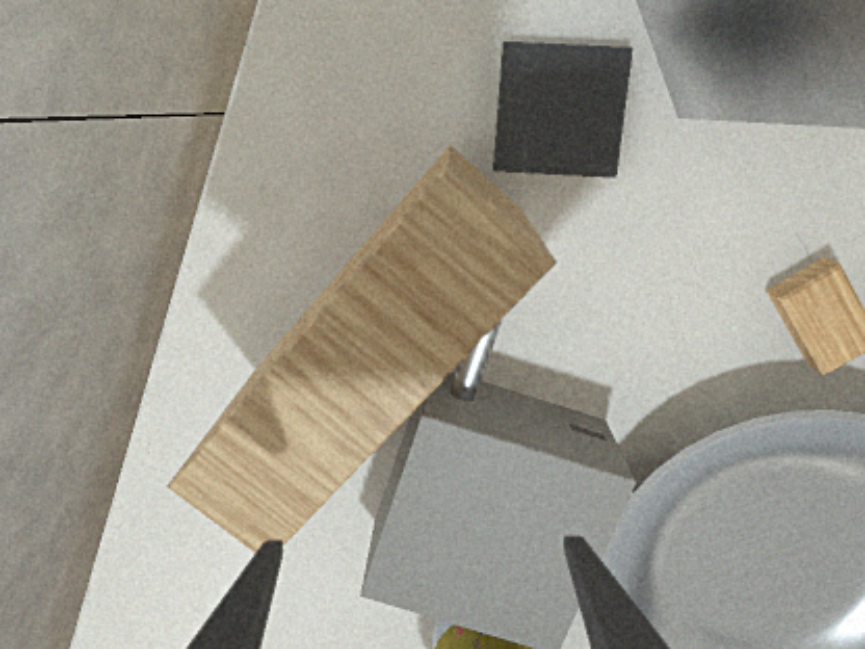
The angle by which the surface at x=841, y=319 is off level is 0 deg.
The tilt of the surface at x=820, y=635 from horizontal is 22 deg.
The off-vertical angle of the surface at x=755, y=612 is 90 deg.
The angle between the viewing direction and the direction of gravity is 17 deg.
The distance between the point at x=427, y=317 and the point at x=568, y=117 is 11 cm.
